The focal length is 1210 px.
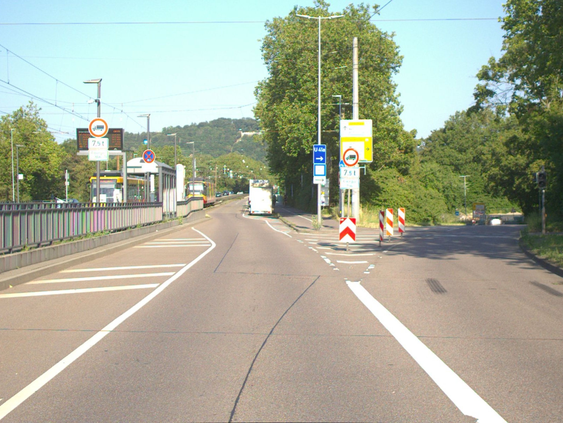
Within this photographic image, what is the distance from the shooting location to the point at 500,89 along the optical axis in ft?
235

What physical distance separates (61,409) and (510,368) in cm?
455

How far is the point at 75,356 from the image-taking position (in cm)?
1172

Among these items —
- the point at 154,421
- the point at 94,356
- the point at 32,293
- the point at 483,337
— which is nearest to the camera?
the point at 154,421

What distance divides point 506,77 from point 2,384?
61387mm

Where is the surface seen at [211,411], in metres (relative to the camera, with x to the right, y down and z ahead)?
(-0.51, 1.46, 8.84)

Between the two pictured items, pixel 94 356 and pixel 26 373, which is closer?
pixel 26 373

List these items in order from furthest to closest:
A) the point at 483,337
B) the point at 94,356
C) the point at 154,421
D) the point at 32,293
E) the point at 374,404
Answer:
1. the point at 32,293
2. the point at 483,337
3. the point at 94,356
4. the point at 374,404
5. the point at 154,421

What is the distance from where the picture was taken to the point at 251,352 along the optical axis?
40.6ft

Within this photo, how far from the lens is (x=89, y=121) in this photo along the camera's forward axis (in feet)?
119

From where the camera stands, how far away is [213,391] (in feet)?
31.9

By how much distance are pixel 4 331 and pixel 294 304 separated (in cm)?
559

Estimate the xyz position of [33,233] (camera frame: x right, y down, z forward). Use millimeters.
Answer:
(-4981, 448, 24179)

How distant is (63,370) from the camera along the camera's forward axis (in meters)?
10.9

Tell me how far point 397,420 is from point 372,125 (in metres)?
68.6

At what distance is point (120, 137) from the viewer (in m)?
36.5

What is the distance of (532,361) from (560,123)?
56.3 metres

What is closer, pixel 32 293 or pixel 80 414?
pixel 80 414

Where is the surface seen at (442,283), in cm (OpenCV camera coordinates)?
(315, 140, 2364)

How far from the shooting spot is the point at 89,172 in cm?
3640

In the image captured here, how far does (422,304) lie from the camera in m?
19.0

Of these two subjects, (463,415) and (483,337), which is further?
(483,337)

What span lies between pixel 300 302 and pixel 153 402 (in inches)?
388
